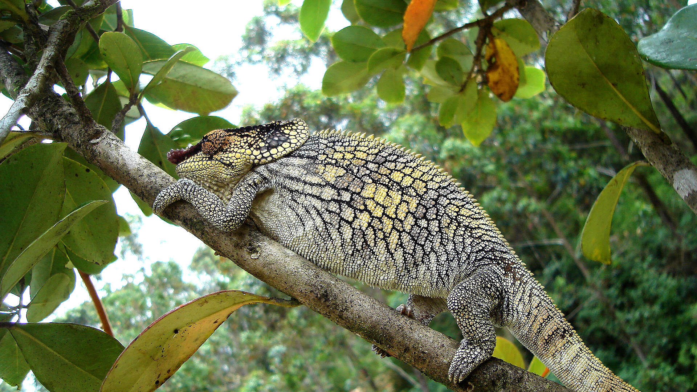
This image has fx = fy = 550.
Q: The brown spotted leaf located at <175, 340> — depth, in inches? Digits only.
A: 8.5
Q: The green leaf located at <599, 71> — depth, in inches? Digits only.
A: 8.5
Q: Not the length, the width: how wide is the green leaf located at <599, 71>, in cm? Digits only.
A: 3.4
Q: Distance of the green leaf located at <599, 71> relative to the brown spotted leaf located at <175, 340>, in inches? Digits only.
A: 7.8
